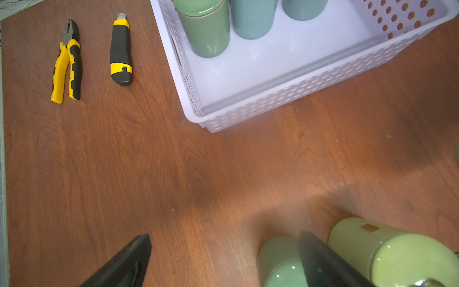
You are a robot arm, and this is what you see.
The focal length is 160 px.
- Tell me the up/down offset of the green canister @ x=204, y=15 relative to the end effector's line of sight in the wrist image. (Unit: cm) Number only. Use signs: + is down.
= -13.9
- How far ahead, along the approach direction, is the green canister @ x=204, y=15 from the gripper fingers? (Unit: cm) Number only.
= 21.6
- L/R offset to the green canister @ x=204, y=15 from the tips? (Unit: cm) Number only. Use signs: + is right.
= -3.0
